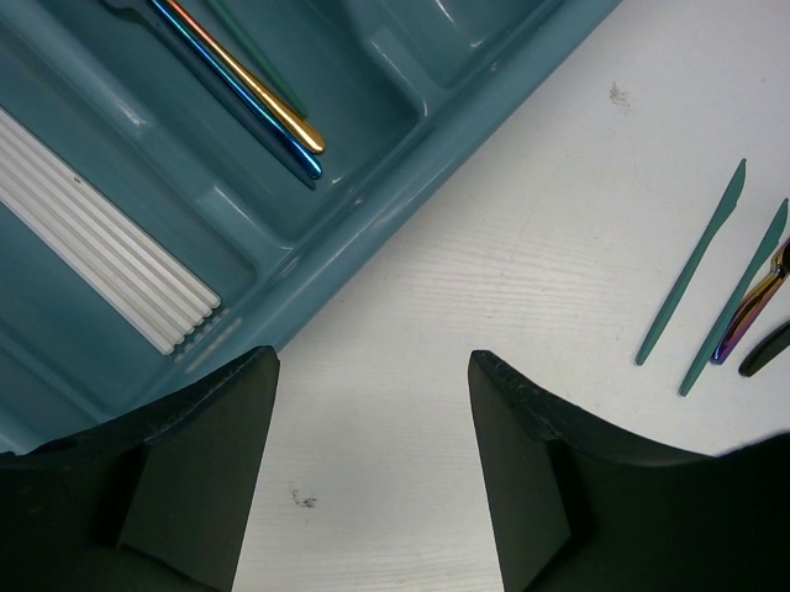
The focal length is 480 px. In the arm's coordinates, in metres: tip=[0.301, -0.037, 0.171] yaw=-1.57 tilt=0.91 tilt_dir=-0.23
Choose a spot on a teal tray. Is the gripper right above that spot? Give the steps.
Teal tray: at (431, 160)
Going straight down, the gripper lands at: (311, 329)
Offset right in the picture ≈ 0.041 m
Offset up in the picture ≈ 0.081 m
Picture right, in the arm's axes = (cos(yaw), sin(yaw)) = (cos(-1.57), sin(-1.57)) = (0.001, -1.000)
Picture up, in the arm's axes = (-sin(yaw), cos(yaw)) = (1.000, 0.001)
Move = offset right · picture right + offset up · picture up = 0.041 · (0.001, -1.000) + 0.081 · (1.000, 0.001) = (0.081, -0.041) m
New position = tip + move = (0.301, -0.037) + (0.081, -0.041) = (0.382, -0.078) m
Distance to move = √(0.081² + (-0.041)²) = 0.091 m
Lined up (within 0.02 m)? 0.091 ≥ 0.02, so no
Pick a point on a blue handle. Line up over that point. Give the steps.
Blue handle: at (296, 147)
Going straight down, the gripper lands at: (311, 329)
Offset right in the picture ≈ -0.012 m
Offset up in the picture ≈ 0.107 m
Picture right, in the arm's axes = (cos(yaw), sin(yaw)) = (cos(-1.57), sin(-1.57)) = (0.001, -1.000)
Picture up, in the arm's axes = (-sin(yaw), cos(yaw)) = (1.000, 0.001)
Move = offset right · picture right + offset up · picture up = -0.012 · (0.001, -1.000) + 0.107 · (1.000, 0.001) = (0.107, 0.012) m
New position = tip + move = (0.301, -0.037) + (0.107, 0.012) = (0.408, -0.025) m
Distance to move = √(0.107² + 0.012²) = 0.108 m
Lined up before moving (within 0.02 m)? 0.108 ≥ 0.02, so no
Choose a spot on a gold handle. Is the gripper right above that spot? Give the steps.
Gold handle: at (266, 96)
Going straight down, the gripper lands at: (311, 329)
Offset right in the picture ≈ -0.029 m
Offset up in the picture ≈ 0.134 m
Picture right, in the arm's axes = (cos(yaw), sin(yaw)) = (cos(-1.57), sin(-1.57)) = (0.001, -1.000)
Picture up, in the arm's axes = (-sin(yaw), cos(yaw)) = (1.000, 0.001)
Move = offset right · picture right + offset up · picture up = -0.029 · (0.001, -1.000) + 0.134 · (1.000, 0.001) = (0.134, 0.029) m
New position = tip + move = (0.301, -0.037) + (0.134, 0.029) = (0.435, -0.008) m
Distance to move = √(0.134² + 0.029²) = 0.137 m
Lined up (within 0.02 m)? 0.137 ≥ 0.02, so no
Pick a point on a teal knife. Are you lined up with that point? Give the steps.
Teal knife: at (691, 265)
Going straight down, the gripper lands at: (311, 329)
Offset right in the picture ≈ 0.289 m
Offset up in the picture ≈ 0.046 m
Picture right, in the arm's axes = (cos(yaw), sin(yaw)) = (cos(-1.57), sin(-1.57)) = (0.001, -1.000)
Picture up, in the arm's axes = (-sin(yaw), cos(yaw)) = (1.000, 0.001)
Move = offset right · picture right + offset up · picture up = 0.289 · (0.001, -1.000) + 0.046 · (1.000, 0.001) = (0.046, -0.289) m
New position = tip + move = (0.301, -0.037) + (0.046, -0.289) = (0.347, -0.326) m
Distance to move = √(0.046² + (-0.289)²) = 0.293 m
Lined up (within 0.02 m)? 0.293 ≥ 0.02, so no
